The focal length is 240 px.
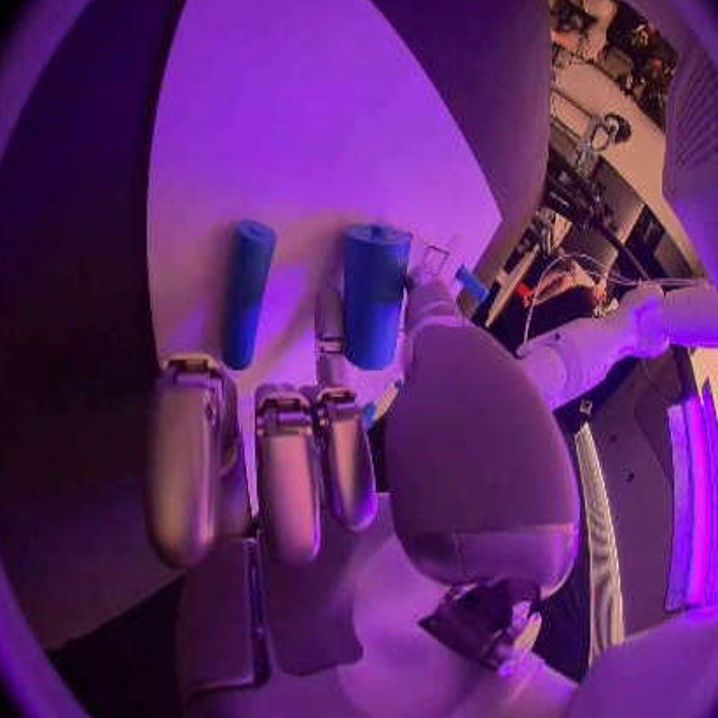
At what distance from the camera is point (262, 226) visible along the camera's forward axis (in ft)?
0.251

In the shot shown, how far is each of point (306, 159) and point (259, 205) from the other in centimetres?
2.3

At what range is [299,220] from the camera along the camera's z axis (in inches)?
3.67

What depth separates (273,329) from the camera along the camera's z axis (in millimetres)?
120

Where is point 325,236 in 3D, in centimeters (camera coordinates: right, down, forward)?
(-1.7, -4.8, 10.9)

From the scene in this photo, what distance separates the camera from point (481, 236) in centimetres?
27.6

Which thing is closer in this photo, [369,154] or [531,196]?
[369,154]

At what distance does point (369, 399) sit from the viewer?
1.123ft

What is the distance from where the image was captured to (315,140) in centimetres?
7.4

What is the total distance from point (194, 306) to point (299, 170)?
58 mm

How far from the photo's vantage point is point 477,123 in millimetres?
125

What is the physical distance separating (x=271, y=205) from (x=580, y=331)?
506 millimetres

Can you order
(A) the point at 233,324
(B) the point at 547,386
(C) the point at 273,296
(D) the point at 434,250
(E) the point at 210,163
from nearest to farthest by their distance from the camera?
(E) the point at 210,163
(A) the point at 233,324
(C) the point at 273,296
(D) the point at 434,250
(B) the point at 547,386

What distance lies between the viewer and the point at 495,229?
0.307 metres

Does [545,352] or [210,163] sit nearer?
[210,163]

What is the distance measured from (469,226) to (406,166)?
149 mm

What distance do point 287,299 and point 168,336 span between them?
5.8 cm

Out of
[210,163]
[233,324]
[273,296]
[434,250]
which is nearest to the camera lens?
[210,163]

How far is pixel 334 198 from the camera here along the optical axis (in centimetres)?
9.8

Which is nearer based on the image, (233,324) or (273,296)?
(233,324)

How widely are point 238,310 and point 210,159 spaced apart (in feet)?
0.140

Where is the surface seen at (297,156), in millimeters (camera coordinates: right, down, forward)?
(-24, -61, 74)

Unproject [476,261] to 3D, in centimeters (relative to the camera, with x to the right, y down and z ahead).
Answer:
(18.2, -12.4, 32.7)
